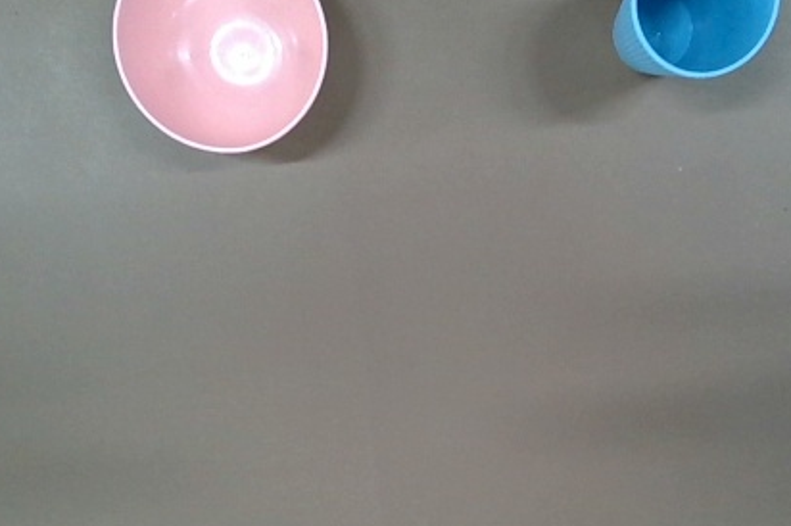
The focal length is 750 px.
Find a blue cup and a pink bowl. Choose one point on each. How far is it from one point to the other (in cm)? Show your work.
Blue cup: at (701, 2), depth ~ 49.0 cm
Pink bowl: at (219, 35), depth ~ 50.3 cm
Offset across the image ~ 32.4 cm
Depth offset = 50.3 - 49.0 = 1.3 cm
Distance = sqrt(offset across the image**2 + depth offset**2) = sqrt(32.4**2 + 1.3**2) = 32.4 cm
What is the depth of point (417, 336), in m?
0.562
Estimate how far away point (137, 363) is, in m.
0.567
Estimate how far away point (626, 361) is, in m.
0.567
